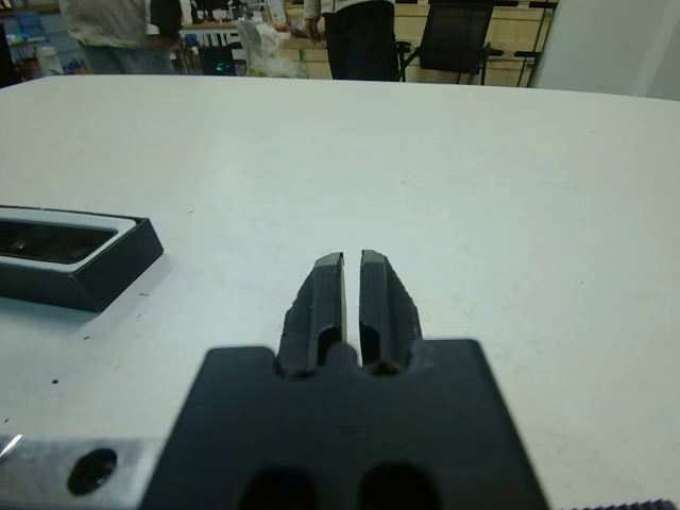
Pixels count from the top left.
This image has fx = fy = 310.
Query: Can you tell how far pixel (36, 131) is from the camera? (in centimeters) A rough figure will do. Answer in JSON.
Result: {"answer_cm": 37}
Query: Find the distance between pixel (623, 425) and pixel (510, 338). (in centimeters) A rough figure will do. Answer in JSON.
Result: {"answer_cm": 4}
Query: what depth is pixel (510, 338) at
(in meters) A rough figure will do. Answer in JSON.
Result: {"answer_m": 0.13}
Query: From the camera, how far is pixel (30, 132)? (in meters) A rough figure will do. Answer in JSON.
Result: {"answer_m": 0.36}
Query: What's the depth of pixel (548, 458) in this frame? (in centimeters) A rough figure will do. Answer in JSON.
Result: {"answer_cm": 9}
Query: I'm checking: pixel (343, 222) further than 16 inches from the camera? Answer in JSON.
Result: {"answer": false}
